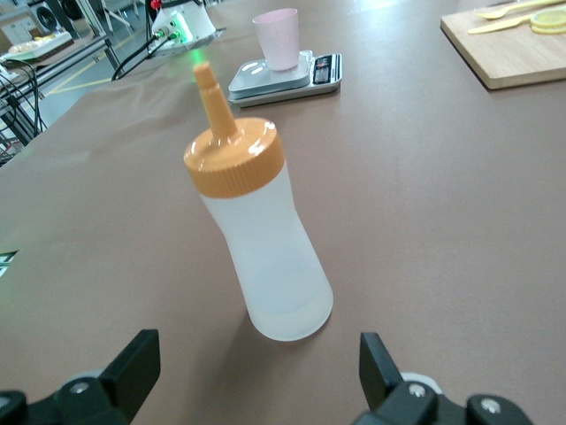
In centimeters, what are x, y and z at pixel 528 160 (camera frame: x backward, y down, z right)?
(-34.8, -5.5, 25.0)

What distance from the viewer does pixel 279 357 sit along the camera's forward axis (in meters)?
0.25

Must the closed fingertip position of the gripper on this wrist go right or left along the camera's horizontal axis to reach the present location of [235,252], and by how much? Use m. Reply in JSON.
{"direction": "left", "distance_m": 0.020}

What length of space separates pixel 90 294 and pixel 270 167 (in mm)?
282

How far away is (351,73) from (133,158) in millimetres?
412

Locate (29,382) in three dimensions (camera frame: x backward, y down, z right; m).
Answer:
(-0.286, 0.142, -0.215)

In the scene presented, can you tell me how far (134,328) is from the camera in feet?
0.99

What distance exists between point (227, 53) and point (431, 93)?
2.004 ft

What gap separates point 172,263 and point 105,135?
1.461ft

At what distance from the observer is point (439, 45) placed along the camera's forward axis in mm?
629

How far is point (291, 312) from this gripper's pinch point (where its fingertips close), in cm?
7.7

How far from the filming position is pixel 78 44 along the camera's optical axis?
185.0 centimetres

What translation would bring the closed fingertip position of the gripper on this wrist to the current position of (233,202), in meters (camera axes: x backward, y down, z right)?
(-0.013, -0.066, -0.016)

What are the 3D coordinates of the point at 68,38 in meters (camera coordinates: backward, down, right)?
(-1.870, -0.967, -1.195)

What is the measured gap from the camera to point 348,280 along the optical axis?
290 millimetres

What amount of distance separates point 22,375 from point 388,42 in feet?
2.56

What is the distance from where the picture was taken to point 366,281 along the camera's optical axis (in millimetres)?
285

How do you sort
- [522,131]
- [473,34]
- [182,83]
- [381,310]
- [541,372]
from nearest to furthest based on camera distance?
[541,372] → [381,310] → [522,131] → [473,34] → [182,83]

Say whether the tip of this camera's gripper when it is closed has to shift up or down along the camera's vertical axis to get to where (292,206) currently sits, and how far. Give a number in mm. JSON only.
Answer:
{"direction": "up", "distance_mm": 64}

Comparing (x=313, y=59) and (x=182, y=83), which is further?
(x=182, y=83)

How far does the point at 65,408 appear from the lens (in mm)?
96

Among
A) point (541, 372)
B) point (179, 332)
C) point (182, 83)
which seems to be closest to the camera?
point (541, 372)

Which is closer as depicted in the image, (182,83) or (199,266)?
(199,266)

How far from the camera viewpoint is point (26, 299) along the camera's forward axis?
36.5cm

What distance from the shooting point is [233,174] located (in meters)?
0.17

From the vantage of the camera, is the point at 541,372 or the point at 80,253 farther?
the point at 80,253

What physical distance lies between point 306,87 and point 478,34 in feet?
1.01
